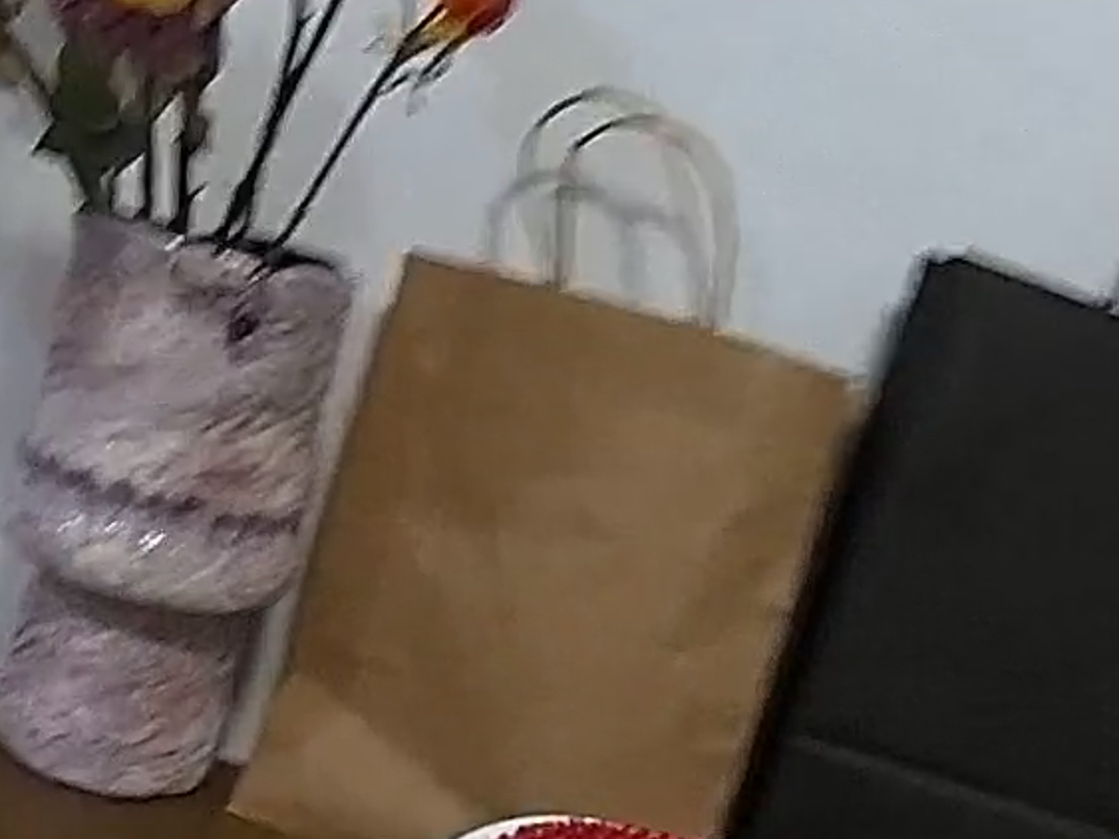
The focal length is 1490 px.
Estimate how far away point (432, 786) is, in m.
0.64
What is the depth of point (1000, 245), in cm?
64.8
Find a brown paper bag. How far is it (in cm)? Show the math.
Location: (577, 502)
Endpoints: (320, 526), (770, 667)
Size in pixels = sqrt((770 - 320)^2 + (667 - 526)^2) = 472 px
True size: about 20.8 cm
Depth = focal length * true size / size in pixels = 1490 * 20.8 / 472 = 65.7 cm
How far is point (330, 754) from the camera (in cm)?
65.1
